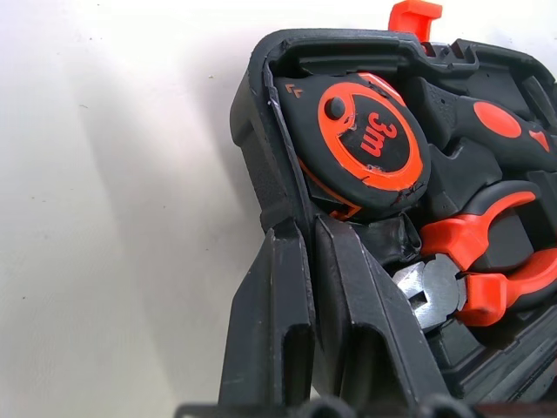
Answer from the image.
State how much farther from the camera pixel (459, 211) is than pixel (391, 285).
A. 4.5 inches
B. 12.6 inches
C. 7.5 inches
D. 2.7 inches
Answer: D
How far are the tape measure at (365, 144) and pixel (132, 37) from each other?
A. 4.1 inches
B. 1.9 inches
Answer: A
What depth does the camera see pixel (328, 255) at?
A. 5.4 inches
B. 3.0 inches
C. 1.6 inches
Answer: B
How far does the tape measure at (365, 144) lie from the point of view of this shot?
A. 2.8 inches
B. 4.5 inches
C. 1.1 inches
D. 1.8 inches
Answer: B
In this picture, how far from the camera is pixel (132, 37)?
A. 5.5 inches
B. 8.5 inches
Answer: A
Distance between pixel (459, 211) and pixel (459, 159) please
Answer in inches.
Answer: 1.0 inches
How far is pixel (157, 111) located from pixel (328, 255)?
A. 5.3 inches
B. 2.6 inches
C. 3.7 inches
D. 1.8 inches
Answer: C
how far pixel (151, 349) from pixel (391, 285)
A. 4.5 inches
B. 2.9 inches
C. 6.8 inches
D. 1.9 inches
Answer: B
